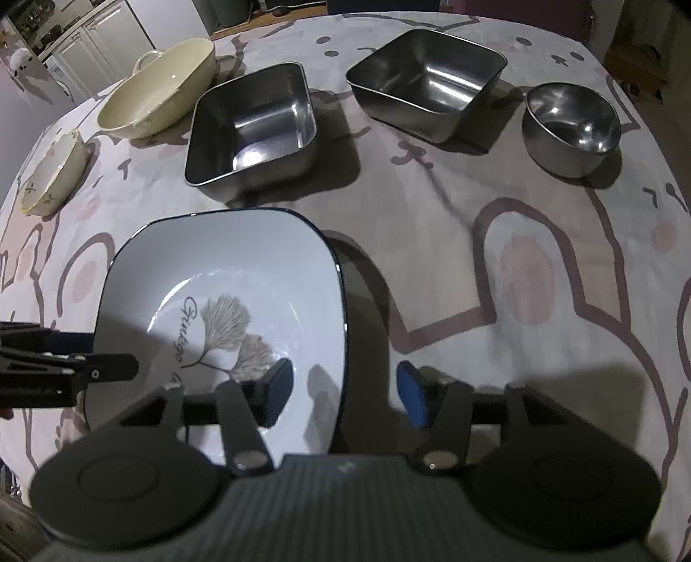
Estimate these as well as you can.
> Nearer to camera: point [250, 433], or point [96, 185]?
point [250, 433]
> Nearer to camera: the cream handled dish at [158, 88], or the steel round bowl at [570, 122]?
the steel round bowl
> Nearer to camera: point [508, 166], or point [250, 126]?
point [508, 166]
> Work out how far point [260, 166] is from the camera's viewpoint. (in meters)
0.202 m
> Point [365, 318] — depth? (in meters)
0.197 m
> What's the range from the camera to point [586, 198]? (in meters)
0.202 m
> Determine the distance from the cream handled dish at [158, 88] to the steel round bowl at [570, 122]. (in meters)
0.516 m
